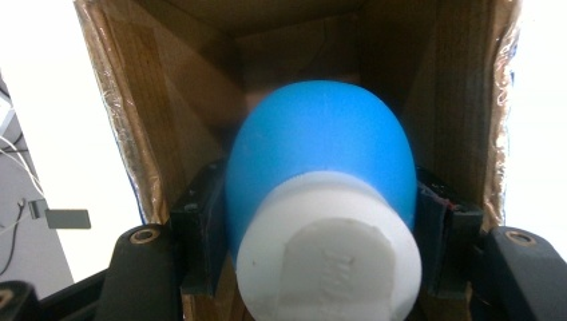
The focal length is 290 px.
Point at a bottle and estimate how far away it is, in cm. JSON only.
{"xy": [341, 274], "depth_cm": 5.4}
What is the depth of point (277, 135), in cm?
7.6
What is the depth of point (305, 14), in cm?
18.7
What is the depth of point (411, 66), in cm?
9.8
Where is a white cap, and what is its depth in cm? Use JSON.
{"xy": [329, 262], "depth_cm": 5.4}
